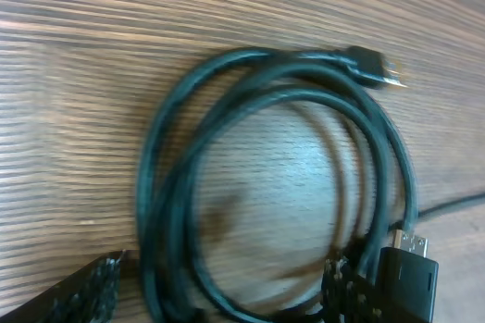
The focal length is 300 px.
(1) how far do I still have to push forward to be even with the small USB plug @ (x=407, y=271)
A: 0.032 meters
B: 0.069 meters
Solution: A
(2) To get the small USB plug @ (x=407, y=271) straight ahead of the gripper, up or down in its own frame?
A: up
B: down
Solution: B
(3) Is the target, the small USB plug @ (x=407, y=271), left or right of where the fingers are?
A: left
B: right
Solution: B
